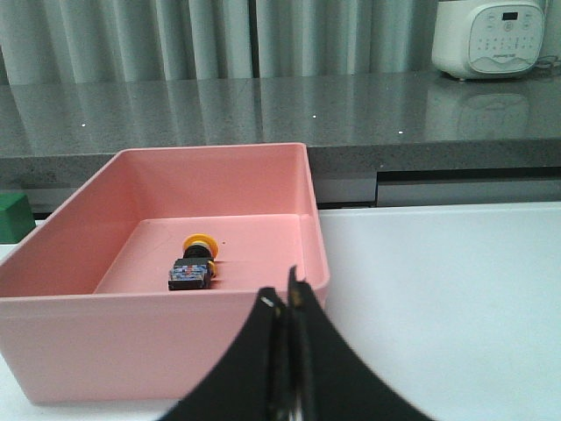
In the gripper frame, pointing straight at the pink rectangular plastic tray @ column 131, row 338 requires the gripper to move down.
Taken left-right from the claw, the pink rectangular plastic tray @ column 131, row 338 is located 10.3 centimeters left.
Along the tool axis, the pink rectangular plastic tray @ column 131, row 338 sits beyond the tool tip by 14.2 centimeters.
